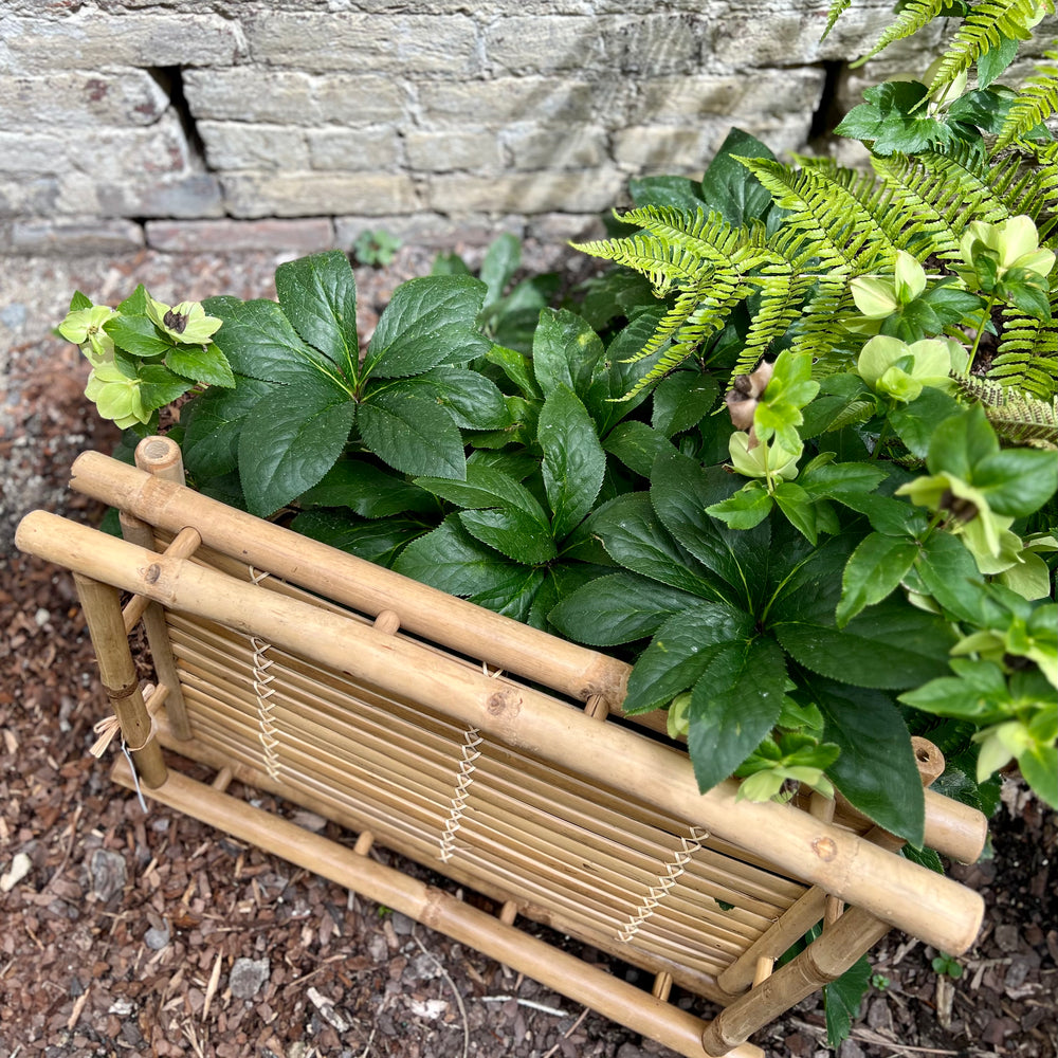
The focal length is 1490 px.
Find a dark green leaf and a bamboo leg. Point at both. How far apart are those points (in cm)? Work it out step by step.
Dark green leaf: pixel (874, 648), depth: about 84.3 cm
Bamboo leg: pixel (159, 634), depth: about 103.6 cm
Gap across the image: about 45.1 cm
Depth gap = 103.6 - 84.3 = 19.3 cm
Straight-line distance = sqrt(gap across the image^2 + depth gap^2) = sqrt(45.1^2 + 19.3^2) = 49.1 cm
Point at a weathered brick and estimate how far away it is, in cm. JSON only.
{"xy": [365, 42], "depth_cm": 122.1}
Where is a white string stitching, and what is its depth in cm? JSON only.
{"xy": [265, 707], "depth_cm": 103.0}
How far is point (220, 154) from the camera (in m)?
1.33
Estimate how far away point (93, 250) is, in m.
1.41
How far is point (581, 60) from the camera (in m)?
1.24
